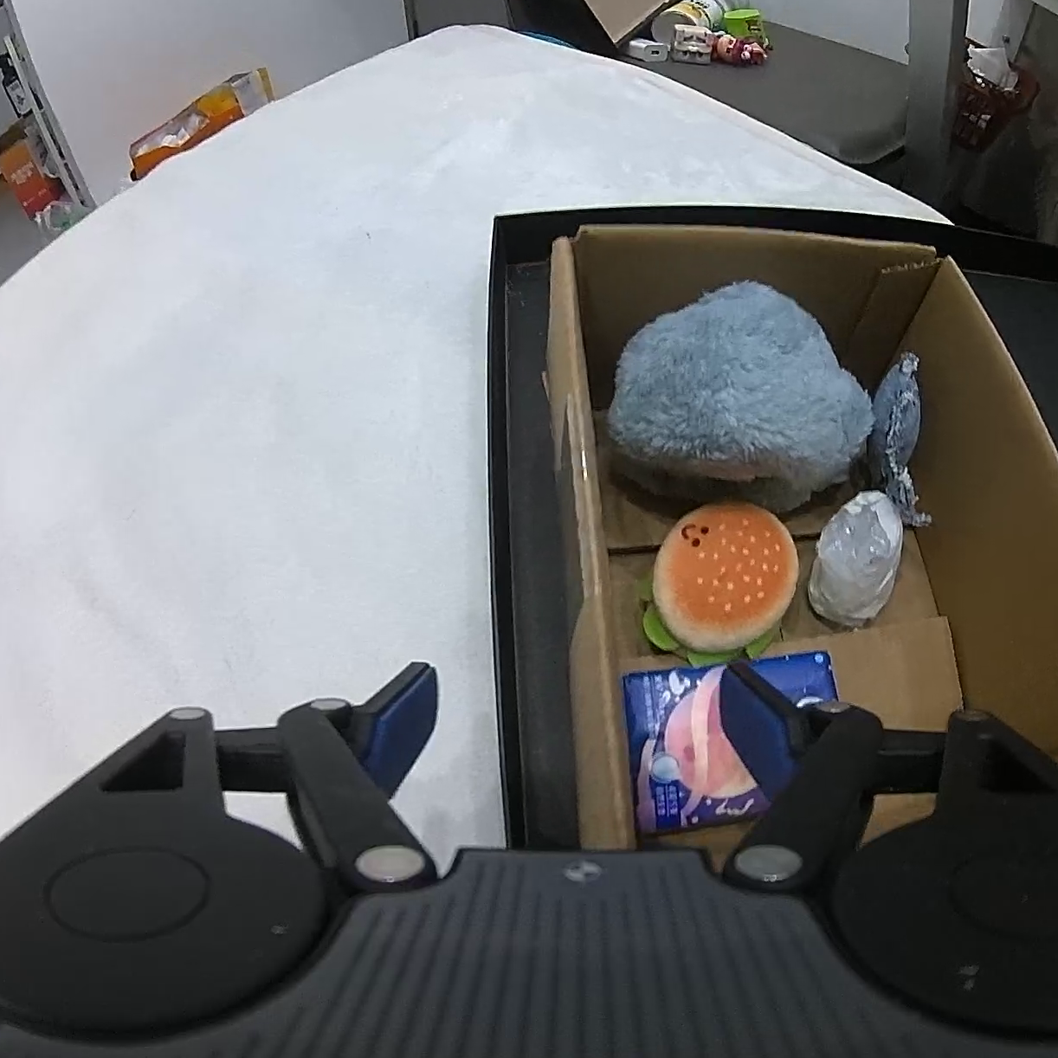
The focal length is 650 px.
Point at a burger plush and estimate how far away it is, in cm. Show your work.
Location: (723, 577)
Edge pixels: (651, 581), (797, 581)
Apparent size = 797 - 651 = 146 px
Actual size ≈ 5.2 cm
Distance = focal length * actual size / apparent size = 650 * 5.2 / 146 = 23.2 cm
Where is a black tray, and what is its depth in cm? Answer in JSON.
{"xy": [519, 429], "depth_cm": 28.6}
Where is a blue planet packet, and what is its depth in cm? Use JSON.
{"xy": [693, 750], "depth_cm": 19.0}
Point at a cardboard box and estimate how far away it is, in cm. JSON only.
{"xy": [1013, 464], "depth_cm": 18.5}
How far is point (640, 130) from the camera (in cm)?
42.9
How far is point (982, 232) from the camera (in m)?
0.33
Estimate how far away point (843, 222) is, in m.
0.33
